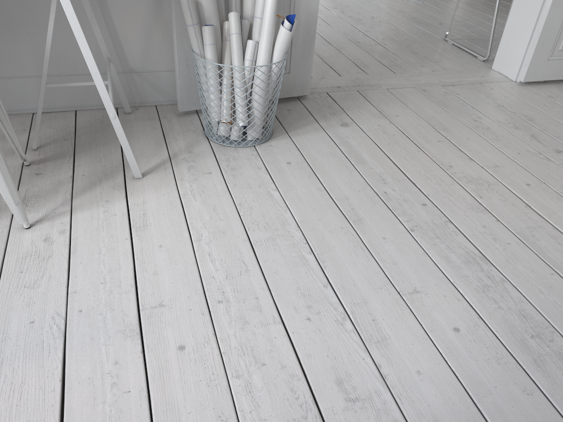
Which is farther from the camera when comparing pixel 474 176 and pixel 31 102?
pixel 31 102

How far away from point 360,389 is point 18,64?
1.85 meters

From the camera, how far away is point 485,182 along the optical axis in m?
1.89

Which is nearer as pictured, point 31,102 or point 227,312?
point 227,312

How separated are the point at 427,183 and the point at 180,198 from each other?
0.93 meters

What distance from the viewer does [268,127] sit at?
2.01 metres

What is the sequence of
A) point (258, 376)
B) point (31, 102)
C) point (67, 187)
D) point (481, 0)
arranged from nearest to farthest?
point (258, 376)
point (67, 187)
point (31, 102)
point (481, 0)

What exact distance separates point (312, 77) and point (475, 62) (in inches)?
45.7

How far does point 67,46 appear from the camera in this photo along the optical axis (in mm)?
2025

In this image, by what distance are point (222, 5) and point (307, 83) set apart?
629mm

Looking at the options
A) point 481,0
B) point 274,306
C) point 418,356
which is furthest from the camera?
point 481,0

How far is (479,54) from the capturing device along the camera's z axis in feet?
10.7

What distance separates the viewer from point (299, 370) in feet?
3.71

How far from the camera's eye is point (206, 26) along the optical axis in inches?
71.6

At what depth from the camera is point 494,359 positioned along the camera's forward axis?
3.93ft

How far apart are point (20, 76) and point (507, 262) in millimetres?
1998

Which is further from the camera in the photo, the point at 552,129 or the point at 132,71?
the point at 552,129

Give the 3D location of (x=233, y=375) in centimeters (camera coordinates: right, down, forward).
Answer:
(-11, 38, 111)

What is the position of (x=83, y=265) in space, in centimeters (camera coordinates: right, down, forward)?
(-56, 16, 137)

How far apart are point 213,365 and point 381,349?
41 centimetres

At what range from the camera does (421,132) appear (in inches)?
87.3

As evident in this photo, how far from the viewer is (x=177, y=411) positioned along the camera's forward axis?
1029mm

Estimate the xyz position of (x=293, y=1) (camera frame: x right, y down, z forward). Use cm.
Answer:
(5, -91, 213)
